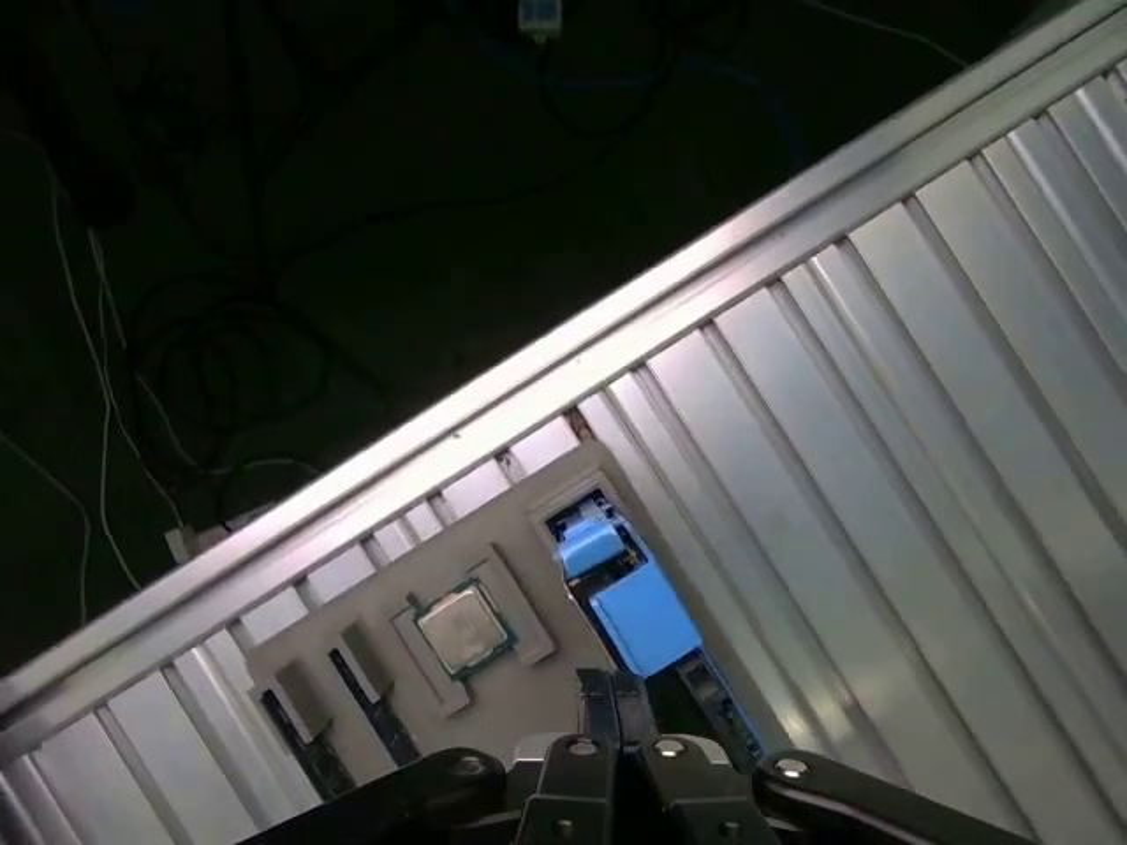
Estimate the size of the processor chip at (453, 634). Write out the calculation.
True size: about 3.5 cm
Edges: (431, 649), (493, 611)
Apparent size = sqrt((493 - 431)^2 + (649 - 611)^2) = 73 px
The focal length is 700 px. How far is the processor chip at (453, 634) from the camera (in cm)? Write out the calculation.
Distance from the camera = focal length * true size / apparent size = 700 * 3.5 / 73 = 33.6 cm
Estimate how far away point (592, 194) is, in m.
1.202
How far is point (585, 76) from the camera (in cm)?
120.3
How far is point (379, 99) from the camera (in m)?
1.201
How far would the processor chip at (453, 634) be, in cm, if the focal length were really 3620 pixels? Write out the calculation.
Distance from the camera = focal length * true size / apparent size = 3620 * 3.5 / 73 = 173.6 cm
